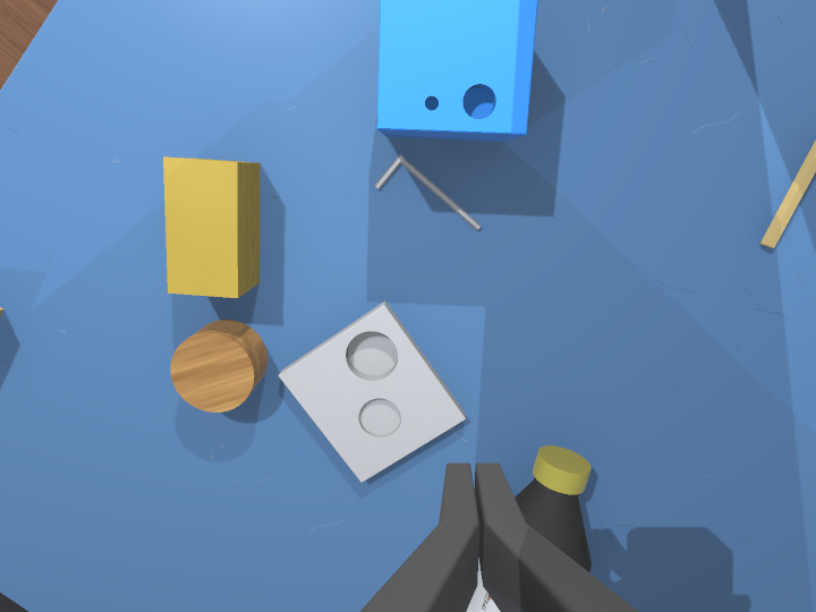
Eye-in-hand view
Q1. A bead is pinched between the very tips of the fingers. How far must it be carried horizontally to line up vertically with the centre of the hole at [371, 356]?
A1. Approx. 2.5 inches.

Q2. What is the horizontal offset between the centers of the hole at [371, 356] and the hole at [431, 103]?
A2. Approx. 5.5 inches.

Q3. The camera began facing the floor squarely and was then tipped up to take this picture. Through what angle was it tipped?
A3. Approx. 14 degrees.

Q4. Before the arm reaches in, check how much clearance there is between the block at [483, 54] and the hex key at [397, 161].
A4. Approx. 0.3 inches.

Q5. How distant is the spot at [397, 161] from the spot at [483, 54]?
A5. Approx. 3.4 inches.

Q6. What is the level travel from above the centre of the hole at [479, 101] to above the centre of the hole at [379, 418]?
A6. Approx. 7.1 inches.

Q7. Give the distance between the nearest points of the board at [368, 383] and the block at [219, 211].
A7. Approx. 2.0 inches.

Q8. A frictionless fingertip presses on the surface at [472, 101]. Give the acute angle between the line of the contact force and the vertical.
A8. Approx. 0 degrees.

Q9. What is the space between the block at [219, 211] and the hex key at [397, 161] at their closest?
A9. Approx. 2.6 inches.

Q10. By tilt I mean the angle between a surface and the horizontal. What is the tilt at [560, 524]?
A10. Approx. 27 degrees.

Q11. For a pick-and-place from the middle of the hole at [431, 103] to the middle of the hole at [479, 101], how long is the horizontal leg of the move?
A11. Approx. 0.8 inches.

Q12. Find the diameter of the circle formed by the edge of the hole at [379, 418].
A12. Approx. 1.0 inches.

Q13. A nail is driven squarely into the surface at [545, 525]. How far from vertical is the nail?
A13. Approx. 32 degrees.

